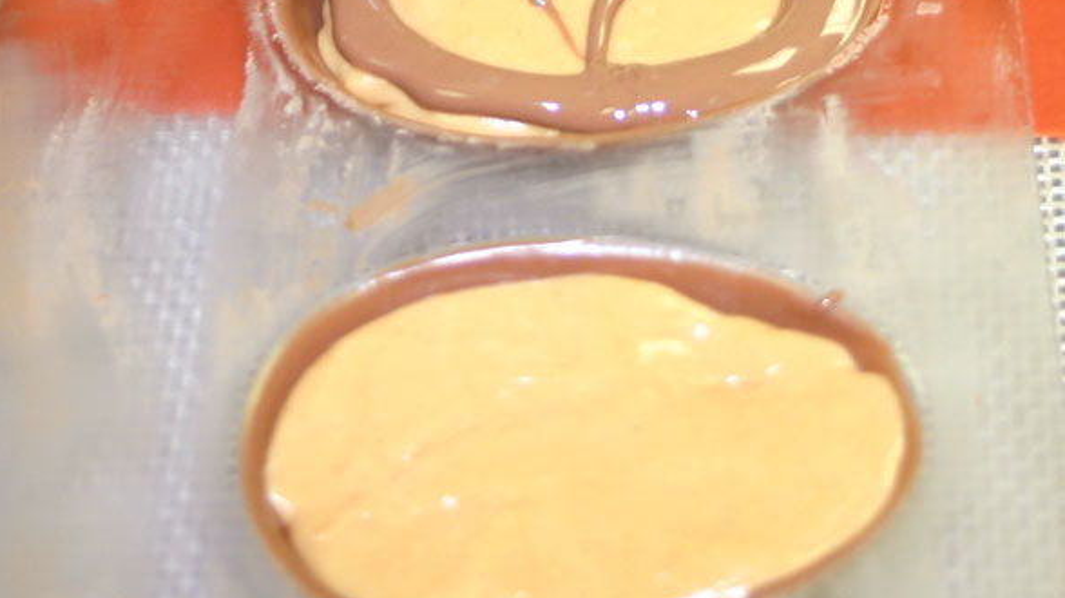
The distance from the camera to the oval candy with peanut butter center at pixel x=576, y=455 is 296 mm.
